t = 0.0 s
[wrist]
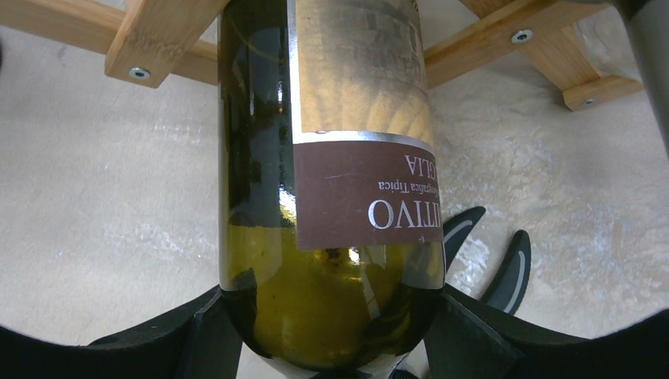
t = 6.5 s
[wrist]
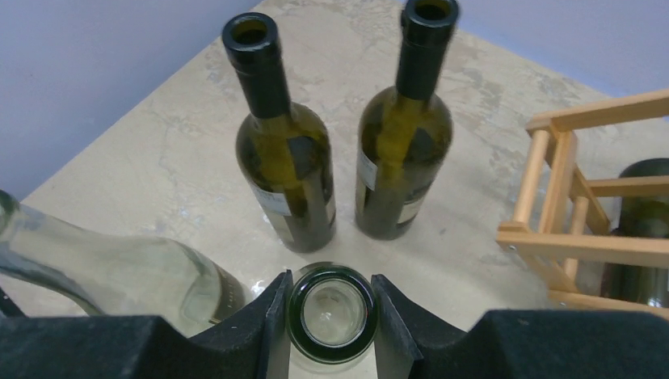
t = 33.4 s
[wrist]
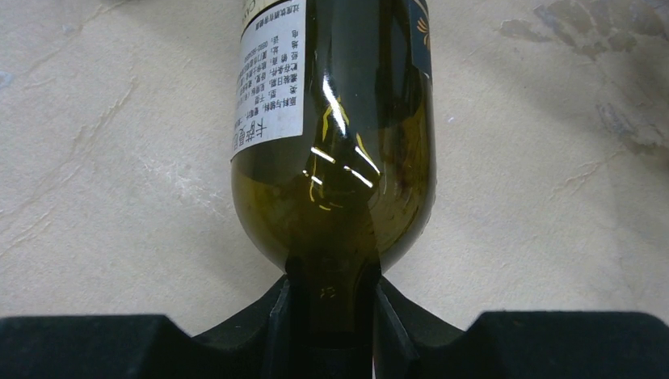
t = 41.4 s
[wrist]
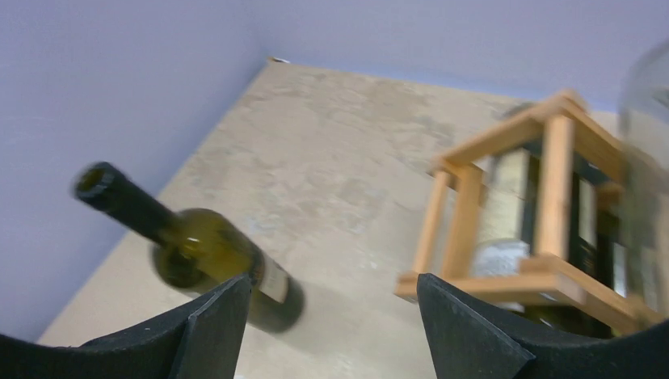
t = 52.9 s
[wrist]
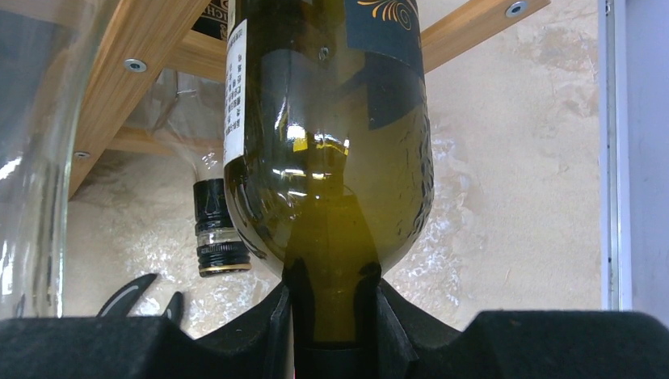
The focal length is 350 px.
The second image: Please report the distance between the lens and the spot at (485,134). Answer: 49.0 cm
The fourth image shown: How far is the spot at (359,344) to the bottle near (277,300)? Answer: 11.0 cm
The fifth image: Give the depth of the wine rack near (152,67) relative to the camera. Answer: 14.5 cm
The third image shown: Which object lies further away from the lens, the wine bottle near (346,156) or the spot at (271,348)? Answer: The wine bottle near (346,156)
